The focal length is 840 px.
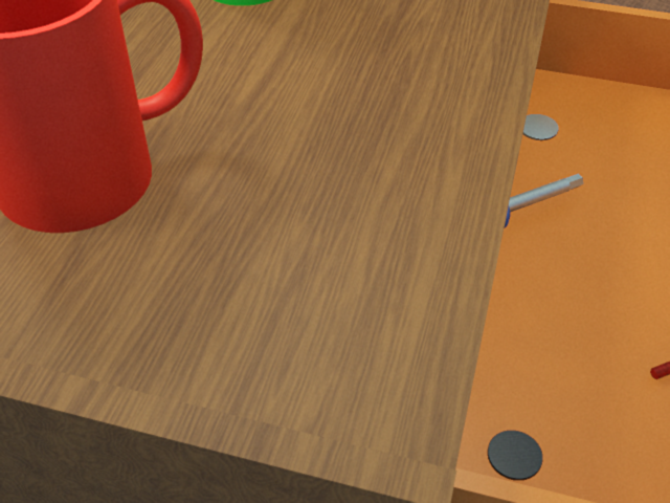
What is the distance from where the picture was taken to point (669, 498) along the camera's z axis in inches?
14.43

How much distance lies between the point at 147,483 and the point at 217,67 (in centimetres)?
22.6

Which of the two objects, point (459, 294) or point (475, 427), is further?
point (475, 427)

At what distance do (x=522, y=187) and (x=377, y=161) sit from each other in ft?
0.47

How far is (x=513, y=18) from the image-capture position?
483 mm

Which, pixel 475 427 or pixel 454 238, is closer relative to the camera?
pixel 454 238

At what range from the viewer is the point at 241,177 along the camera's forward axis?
38.9cm

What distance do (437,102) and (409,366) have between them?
0.17 m

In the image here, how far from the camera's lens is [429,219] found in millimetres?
370

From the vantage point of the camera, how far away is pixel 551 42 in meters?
0.57

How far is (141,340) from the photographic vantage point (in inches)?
12.79

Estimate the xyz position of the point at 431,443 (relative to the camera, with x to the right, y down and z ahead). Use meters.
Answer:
(0.034, 0.067, 0.294)

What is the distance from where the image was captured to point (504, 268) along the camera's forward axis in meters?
0.46

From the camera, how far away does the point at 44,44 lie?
0.985 feet

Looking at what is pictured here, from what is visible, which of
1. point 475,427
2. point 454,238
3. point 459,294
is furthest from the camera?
point 475,427

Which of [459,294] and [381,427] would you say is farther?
[459,294]

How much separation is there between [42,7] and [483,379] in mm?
264

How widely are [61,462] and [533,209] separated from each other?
0.969ft

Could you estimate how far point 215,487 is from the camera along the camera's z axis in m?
0.31

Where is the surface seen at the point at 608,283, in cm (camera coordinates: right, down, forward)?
(14.8, 1.7, 45.2)

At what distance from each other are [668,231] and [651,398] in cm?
11.9

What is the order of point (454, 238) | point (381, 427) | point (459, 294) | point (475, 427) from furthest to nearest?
point (475, 427) > point (454, 238) > point (459, 294) > point (381, 427)

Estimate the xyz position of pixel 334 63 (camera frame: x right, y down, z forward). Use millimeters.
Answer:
(0, -101, 452)
